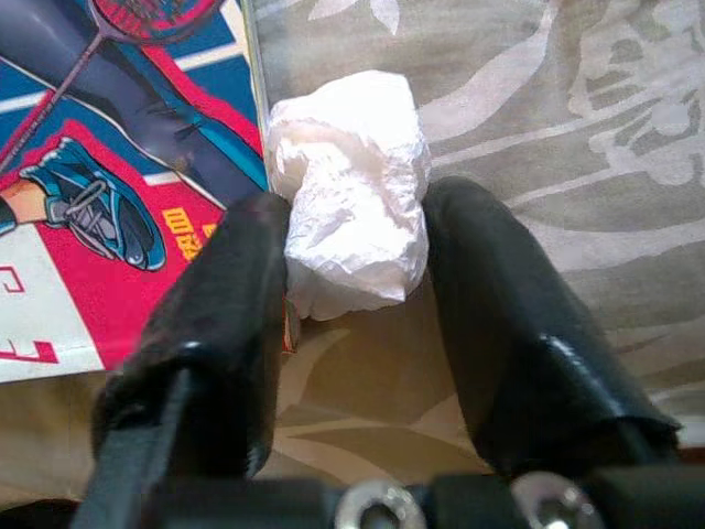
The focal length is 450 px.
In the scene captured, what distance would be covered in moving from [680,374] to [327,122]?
0.311 feet

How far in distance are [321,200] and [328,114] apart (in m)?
0.022

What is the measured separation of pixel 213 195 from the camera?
102 mm

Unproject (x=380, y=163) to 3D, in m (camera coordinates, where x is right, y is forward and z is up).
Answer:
(0.006, 0.087, 0.019)

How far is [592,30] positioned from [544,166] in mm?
31

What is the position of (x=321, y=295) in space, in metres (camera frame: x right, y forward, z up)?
(-0.005, 0.089, -0.007)

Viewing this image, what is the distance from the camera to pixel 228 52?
0.096 metres

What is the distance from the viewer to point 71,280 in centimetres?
11.2

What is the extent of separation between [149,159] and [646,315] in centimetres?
11.8

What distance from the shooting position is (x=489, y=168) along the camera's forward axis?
10.0cm

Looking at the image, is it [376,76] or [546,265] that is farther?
[376,76]

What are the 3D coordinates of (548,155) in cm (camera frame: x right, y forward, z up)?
(4.5, 9.9, 2.4)

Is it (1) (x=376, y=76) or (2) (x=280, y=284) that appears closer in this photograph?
(2) (x=280, y=284)

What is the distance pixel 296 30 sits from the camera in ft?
0.328

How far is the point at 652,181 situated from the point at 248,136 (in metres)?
0.089

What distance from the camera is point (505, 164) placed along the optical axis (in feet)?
0.329

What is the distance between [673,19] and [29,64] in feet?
0.464

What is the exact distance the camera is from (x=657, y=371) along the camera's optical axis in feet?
0.321

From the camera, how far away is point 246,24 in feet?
0.311

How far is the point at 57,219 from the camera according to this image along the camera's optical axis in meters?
0.110

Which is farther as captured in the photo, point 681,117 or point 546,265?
point 681,117
